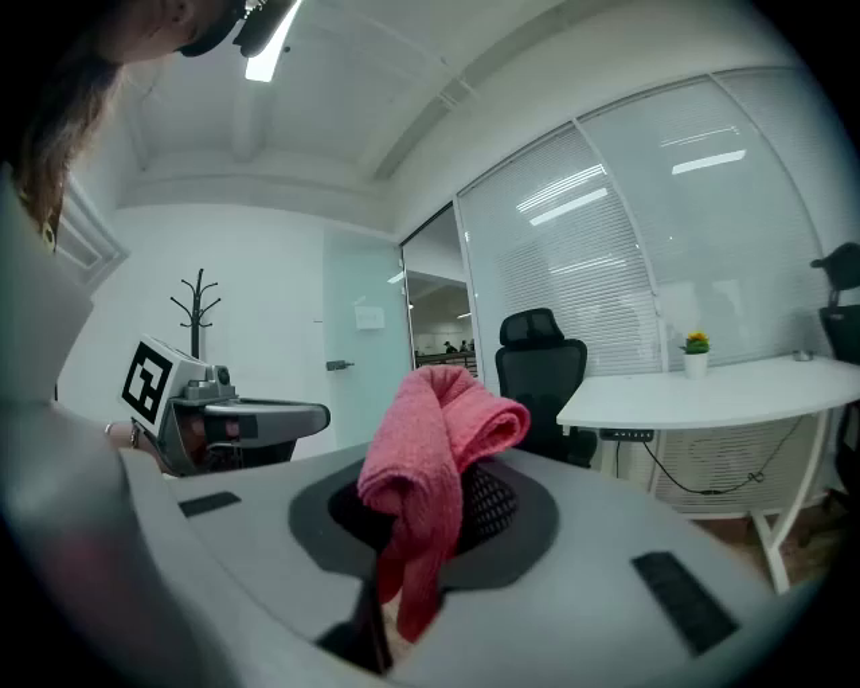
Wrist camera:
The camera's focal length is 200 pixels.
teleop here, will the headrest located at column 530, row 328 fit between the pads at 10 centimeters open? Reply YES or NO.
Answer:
NO
